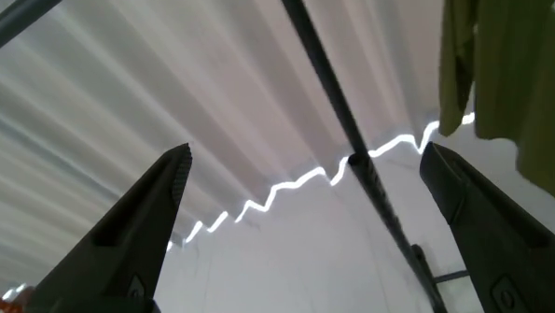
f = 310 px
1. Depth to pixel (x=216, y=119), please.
127 cm
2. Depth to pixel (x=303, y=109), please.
125 cm
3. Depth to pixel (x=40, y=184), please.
134 cm
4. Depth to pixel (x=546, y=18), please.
43 cm
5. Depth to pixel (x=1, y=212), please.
146 cm
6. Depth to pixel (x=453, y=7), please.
54 cm
